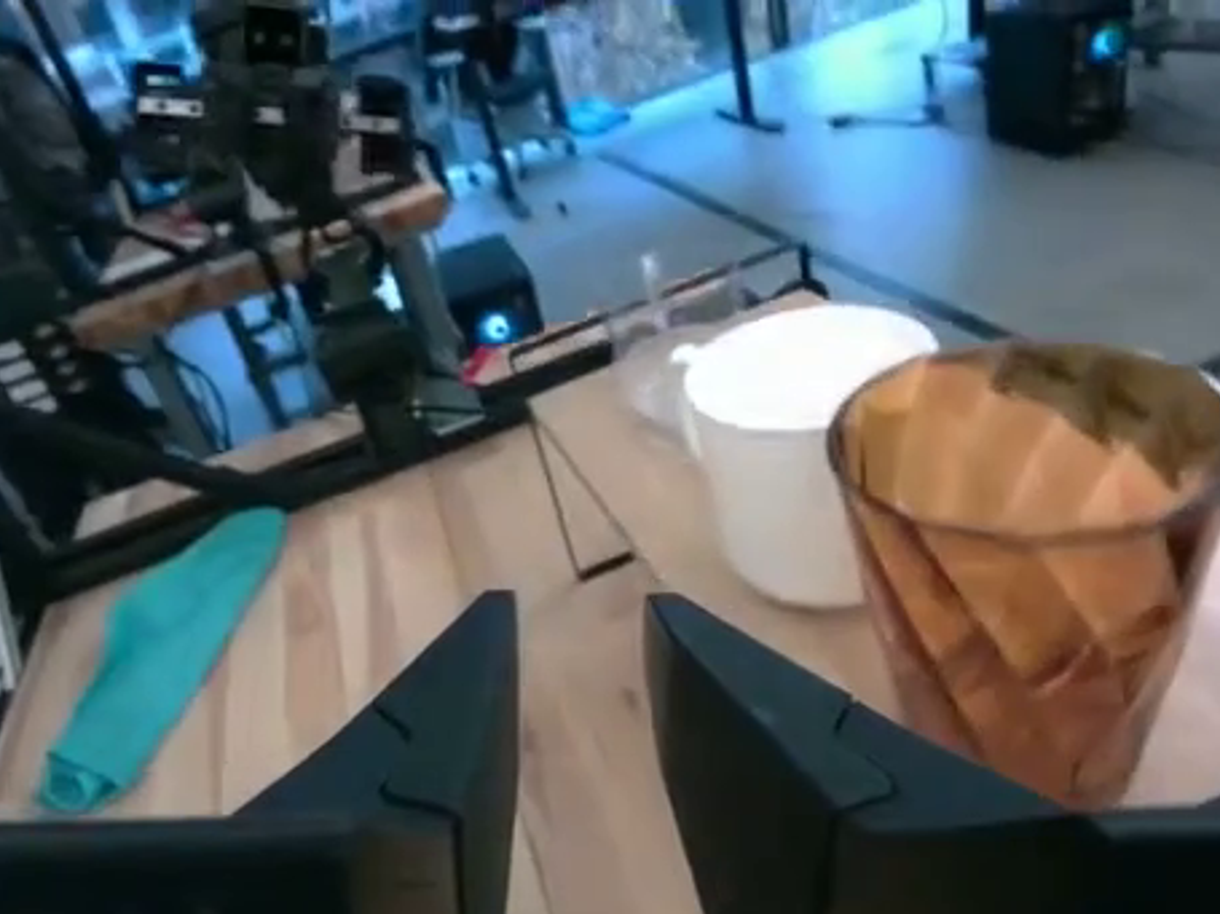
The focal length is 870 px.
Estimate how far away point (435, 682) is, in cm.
7.8
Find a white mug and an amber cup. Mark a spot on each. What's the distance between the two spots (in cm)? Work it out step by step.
White mug: pixel (770, 376), depth ≈ 32.6 cm
Amber cup: pixel (1039, 459), depth ≈ 24.6 cm
Offset in the image plane ≈ 6.3 cm
Depth offset = 32.6 - 24.6 = 8.0 cm
Distance = sqrt(offset in the image plane^2 + depth offset^2) = sqrt(6.3^2 + 8.0^2) = 10.2 cm
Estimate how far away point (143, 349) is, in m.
1.693
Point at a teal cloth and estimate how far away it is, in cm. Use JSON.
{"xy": [180, 607], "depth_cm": 70.3}
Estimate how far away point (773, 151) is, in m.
4.147
